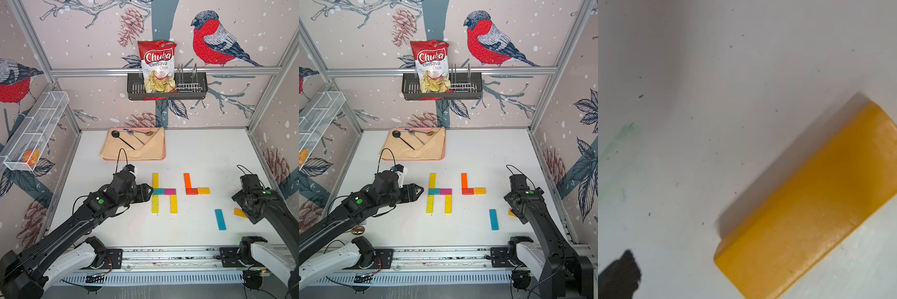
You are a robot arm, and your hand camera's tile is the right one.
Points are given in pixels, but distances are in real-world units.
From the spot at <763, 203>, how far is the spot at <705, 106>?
4.8 centimetres.
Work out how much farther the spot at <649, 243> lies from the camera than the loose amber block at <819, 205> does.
3.0 centimetres.
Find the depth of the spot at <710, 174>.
15.6 centimetres.
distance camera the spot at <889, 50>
12.8 centimetres.
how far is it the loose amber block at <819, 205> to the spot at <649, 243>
8.5 centimetres.
